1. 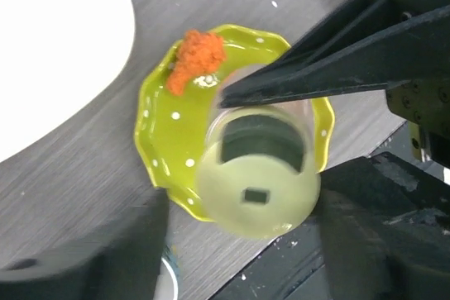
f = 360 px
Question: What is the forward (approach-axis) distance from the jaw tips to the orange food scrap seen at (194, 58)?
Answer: about 18.0 cm

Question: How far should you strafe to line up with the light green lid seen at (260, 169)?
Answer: right 0.5 cm

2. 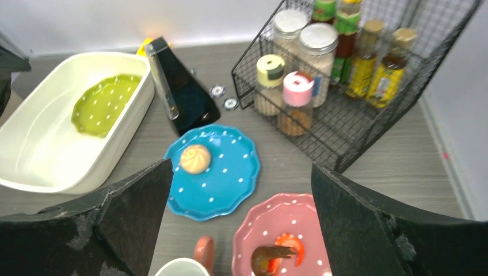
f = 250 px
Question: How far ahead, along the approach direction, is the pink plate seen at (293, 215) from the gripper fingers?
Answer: about 8.3 cm

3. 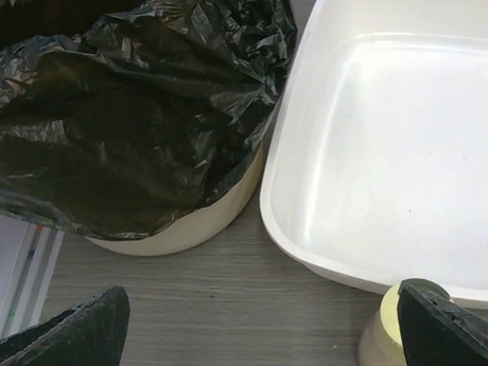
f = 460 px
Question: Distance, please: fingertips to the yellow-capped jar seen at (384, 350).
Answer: about 17.5 cm

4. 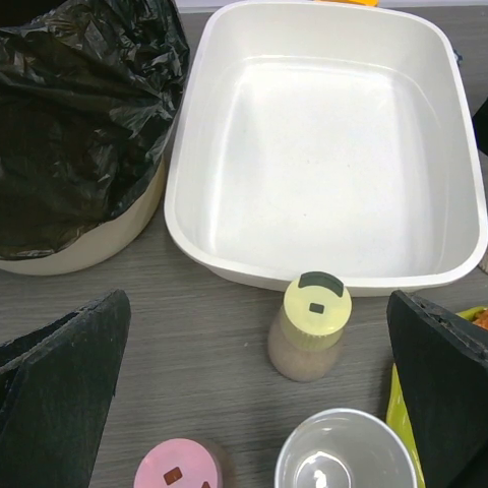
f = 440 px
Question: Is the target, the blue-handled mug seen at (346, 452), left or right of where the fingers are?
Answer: right

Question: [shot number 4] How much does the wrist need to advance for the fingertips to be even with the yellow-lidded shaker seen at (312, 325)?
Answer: about 6.4 cm

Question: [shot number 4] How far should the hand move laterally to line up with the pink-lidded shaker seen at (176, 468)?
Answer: left 5.2 cm

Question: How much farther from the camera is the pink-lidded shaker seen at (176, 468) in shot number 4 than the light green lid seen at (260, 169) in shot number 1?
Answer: 11.7 cm

